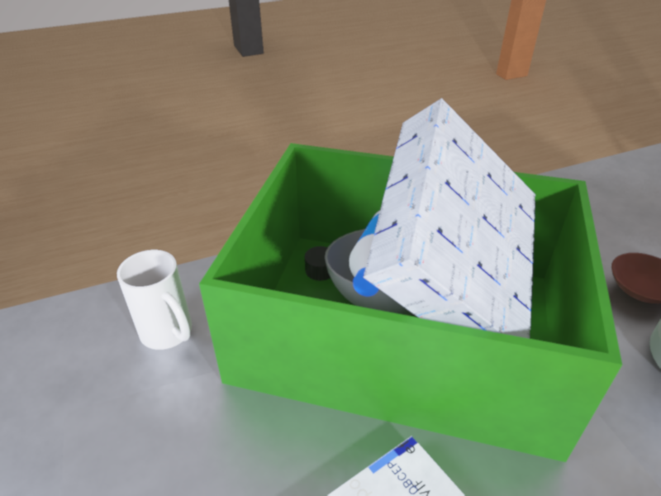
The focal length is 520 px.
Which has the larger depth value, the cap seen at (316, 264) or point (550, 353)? cap seen at (316, 264)
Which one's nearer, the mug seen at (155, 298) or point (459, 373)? point (459, 373)
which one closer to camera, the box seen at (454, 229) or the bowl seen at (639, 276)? box
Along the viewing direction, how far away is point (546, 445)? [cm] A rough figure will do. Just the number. 55
